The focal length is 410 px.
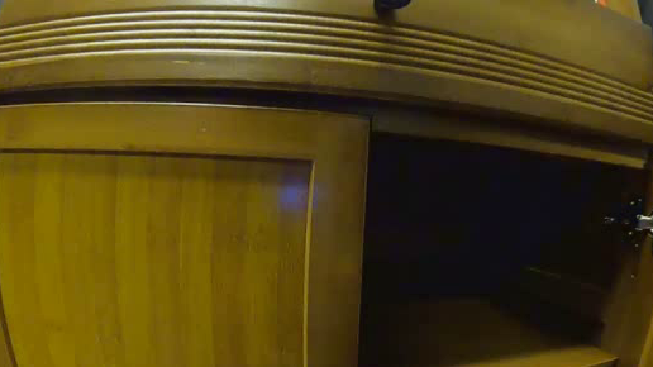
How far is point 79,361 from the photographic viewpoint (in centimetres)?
20.4

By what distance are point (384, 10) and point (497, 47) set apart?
81mm

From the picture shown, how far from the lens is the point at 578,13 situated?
0.257 meters

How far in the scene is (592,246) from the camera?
1.061 feet

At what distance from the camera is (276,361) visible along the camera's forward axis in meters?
0.228

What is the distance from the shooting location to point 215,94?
217mm

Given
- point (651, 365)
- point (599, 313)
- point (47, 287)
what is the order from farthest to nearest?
point (599, 313) > point (651, 365) > point (47, 287)

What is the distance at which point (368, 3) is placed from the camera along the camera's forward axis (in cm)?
22.9

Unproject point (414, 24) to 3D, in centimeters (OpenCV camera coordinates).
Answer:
(5.1, -11.4, 23.2)

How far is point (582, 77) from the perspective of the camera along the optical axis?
0.249 m

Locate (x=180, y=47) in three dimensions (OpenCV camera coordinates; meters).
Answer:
(-0.084, -0.088, 0.209)

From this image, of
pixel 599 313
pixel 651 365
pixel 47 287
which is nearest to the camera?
pixel 47 287

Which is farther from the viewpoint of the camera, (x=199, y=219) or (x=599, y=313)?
(x=599, y=313)

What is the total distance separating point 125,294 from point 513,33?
315mm

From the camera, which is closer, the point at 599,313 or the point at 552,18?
the point at 552,18

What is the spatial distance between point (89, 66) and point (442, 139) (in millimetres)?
225

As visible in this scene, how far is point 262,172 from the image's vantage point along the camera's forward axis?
225 millimetres

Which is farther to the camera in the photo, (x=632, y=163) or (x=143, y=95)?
(x=632, y=163)

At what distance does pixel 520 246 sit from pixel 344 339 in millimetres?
311

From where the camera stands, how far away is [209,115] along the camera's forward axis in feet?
0.703

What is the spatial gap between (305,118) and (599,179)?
291mm

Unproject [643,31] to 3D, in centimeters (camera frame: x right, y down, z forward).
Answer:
(28.6, -17.6, 26.8)

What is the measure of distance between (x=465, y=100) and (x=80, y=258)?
25.5 cm
